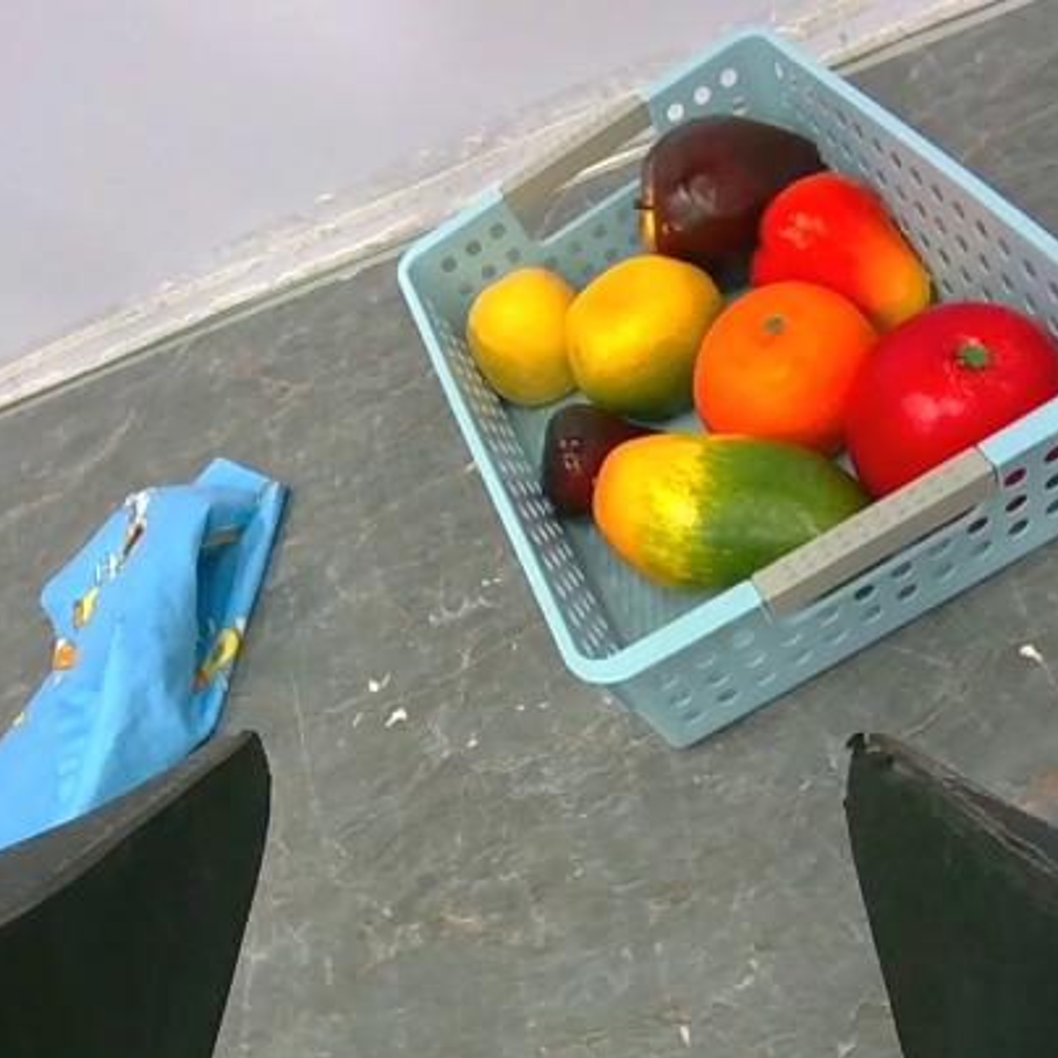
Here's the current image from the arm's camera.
In this photo, which way must the blue patterned cloth located at column 150, row 608 travel vertically to reach the yellow fruit located at column 637, row 320: up or down?
up

Which direction, right or left, would a robot push the blue patterned cloth located at column 150, row 608 to get it to the light blue basket located at column 690, row 661?
right

In the wrist camera image, does the blue patterned cloth located at column 150, row 608 need to be moved right or left to be at the yellow fruit located at column 637, row 320?
right

What depth direction, closer to the camera or farther from it, takes the light blue basket located at column 690, row 661 to the blue patterned cloth located at column 150, row 608?
farther

To reach the light blue basket located at column 690, row 661, which vertical direction in the picture must the yellow fruit located at column 637, row 320 travel?
down

